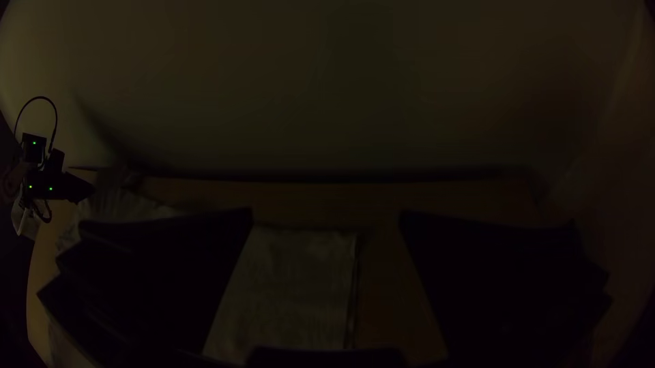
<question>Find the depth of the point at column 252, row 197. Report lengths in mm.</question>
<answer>306 mm</answer>
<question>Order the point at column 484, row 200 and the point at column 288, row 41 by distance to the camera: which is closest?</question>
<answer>the point at column 288, row 41</answer>
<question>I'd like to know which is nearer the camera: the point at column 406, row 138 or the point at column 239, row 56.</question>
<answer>the point at column 239, row 56</answer>
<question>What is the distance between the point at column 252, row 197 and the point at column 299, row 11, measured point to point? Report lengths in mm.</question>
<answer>239 mm</answer>
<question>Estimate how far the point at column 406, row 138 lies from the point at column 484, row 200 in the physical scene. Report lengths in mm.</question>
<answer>147 mm</answer>
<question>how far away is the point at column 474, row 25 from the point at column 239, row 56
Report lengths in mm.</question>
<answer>247 mm</answer>
